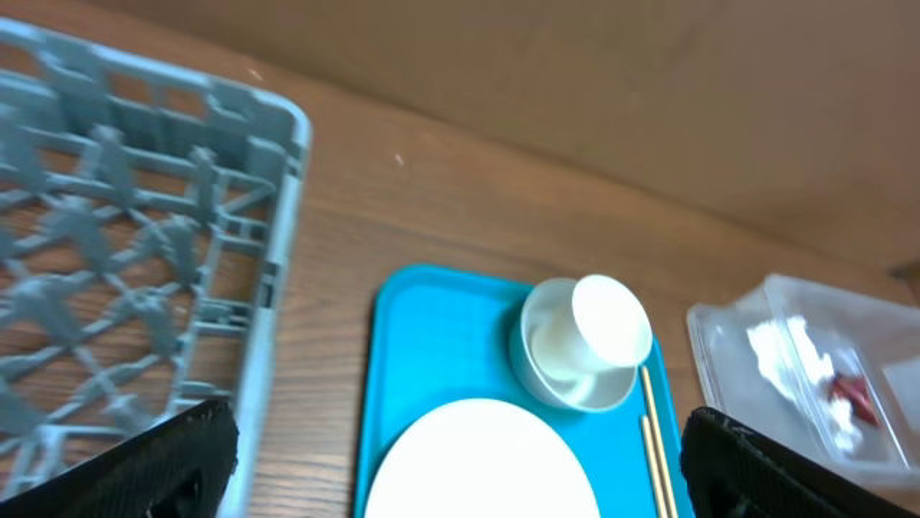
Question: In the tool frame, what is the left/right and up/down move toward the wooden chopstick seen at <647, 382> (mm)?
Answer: right 189, then down 247

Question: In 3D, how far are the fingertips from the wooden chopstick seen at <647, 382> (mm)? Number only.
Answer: 432

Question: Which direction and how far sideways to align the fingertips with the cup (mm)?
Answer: right 102

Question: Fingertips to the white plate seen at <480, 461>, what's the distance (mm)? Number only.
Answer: 295

